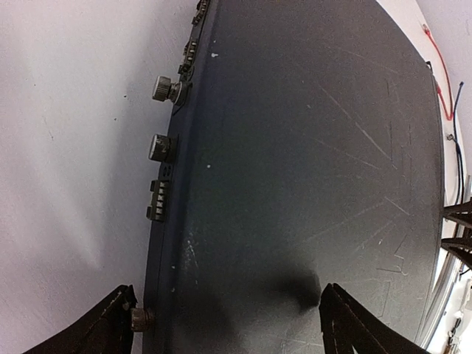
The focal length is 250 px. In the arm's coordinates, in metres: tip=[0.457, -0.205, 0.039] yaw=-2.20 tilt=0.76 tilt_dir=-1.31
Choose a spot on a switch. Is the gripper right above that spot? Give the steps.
Switch: at (310, 163)
Where the gripper would land: (228, 302)
Error right in the image ≈ 0.026 m
Error up in the image ≈ 0.056 m
Image right, in the arm's axes = (cos(yaw), sin(yaw)) = (cos(-2.20), sin(-2.20)) = (-0.589, -0.808)
Image up, in the arm's axes = (-sin(yaw), cos(yaw)) = (0.808, -0.589)
Move = error right × image right + error up × image up = 0.026 × (-0.589, -0.808) + 0.056 × (0.808, -0.589) = (0.030, -0.054) m
Target = tip + move = (0.457, -0.205) + (0.030, -0.054) = (0.487, -0.259) m
Distance to move = √(0.030² + (-0.054)²) = 0.062 m
Lined up (within 0.02 m)? 0.062 ≥ 0.02, so no
